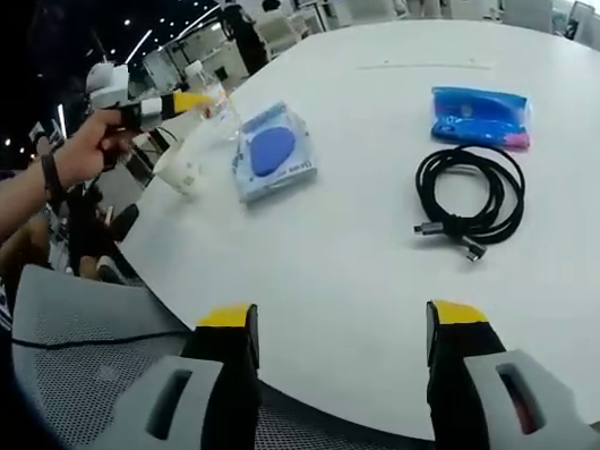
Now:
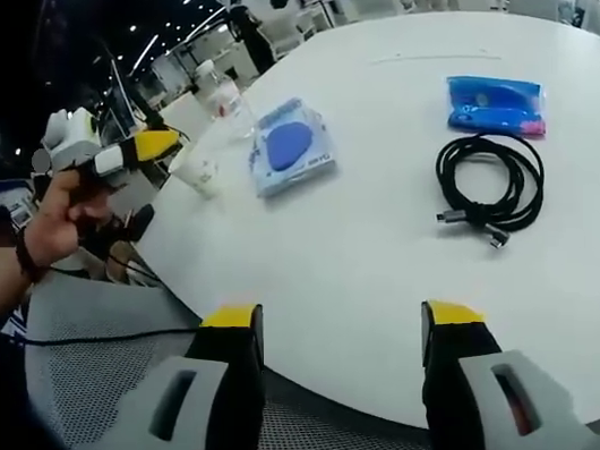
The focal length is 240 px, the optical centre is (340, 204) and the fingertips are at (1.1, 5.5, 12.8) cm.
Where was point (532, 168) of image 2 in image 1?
[513, 181]
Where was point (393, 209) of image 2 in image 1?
[372, 219]
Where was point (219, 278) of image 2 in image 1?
[201, 283]
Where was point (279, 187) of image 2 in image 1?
[260, 193]
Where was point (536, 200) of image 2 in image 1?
[515, 213]
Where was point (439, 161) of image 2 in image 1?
[420, 172]
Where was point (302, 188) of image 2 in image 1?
[283, 195]
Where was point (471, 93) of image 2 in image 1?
[456, 104]
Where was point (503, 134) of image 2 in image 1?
[485, 146]
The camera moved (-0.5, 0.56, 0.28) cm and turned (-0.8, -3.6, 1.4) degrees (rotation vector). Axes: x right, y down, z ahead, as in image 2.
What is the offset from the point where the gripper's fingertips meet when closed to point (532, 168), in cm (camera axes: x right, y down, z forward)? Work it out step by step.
Same point in image 1: (513, 181)
Lens distortion: too large to triangulate
Estimated depth ≈ 18.0 cm
Right of the camera ≈ 19.1 cm
Down from the camera ≈ -3.6 cm
Offset = (right, down, depth) − fingertips = (19.1, -3.6, 18.0) − (1.1, 5.5, 12.8) = (18.0, -9.1, 5.2) cm
Between the fingers? no
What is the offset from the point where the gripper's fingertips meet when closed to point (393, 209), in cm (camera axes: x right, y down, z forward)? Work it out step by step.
Same point in image 1: (372, 219)
Lens distortion: small
With the camera's turn undone = (372, 219) rotated by (0.8, 3.6, -1.4) degrees = (388, 215)
Parallax in y = 215 − 209 = 6 px, too small to triangulate
Estimated depth ≈ 22.2 cm
Right of the camera = (x − centre x) × depth ÷ focal length = (393 − 340) × 22.2 ÷ 240 = 4.9 cm
Down from the camera = (y − centre y) × depth ÷ focal length = (209 − 204) × 22.2 ÷ 240 = 0.5 cm
Offset = (right, down, depth) − fingertips = (4.9, 0.5, 22.2) − (1.1, 5.5, 12.8) = (3.8, -5.0, 9.4) cm
Between the fingers? no
